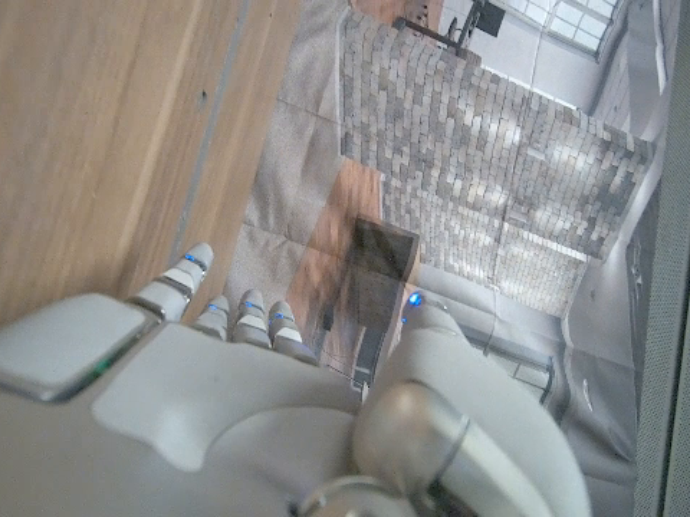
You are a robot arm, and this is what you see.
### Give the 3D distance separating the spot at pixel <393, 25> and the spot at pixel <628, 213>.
roughly 601mm

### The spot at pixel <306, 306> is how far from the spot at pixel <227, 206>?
roughly 223mm

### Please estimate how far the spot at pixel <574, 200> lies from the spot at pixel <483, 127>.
roughly 231mm

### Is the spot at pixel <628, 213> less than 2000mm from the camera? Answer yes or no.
yes

